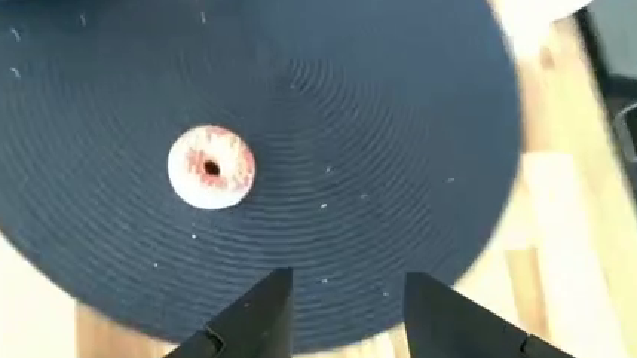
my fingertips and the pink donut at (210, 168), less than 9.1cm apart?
no
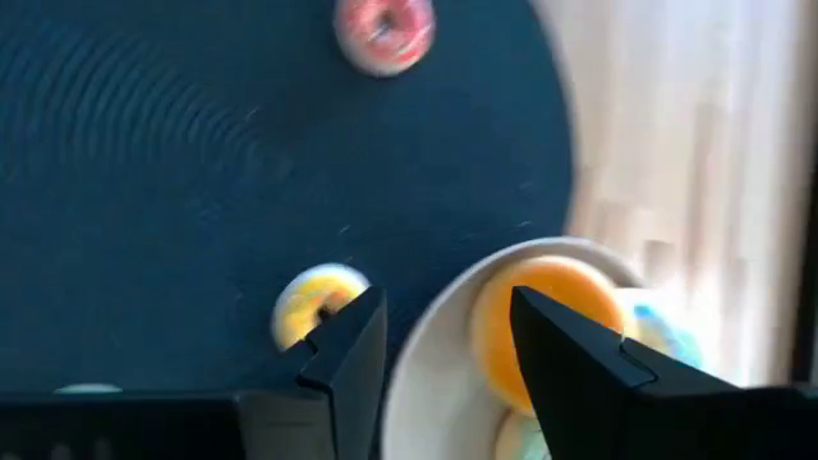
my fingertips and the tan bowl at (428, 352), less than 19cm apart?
yes
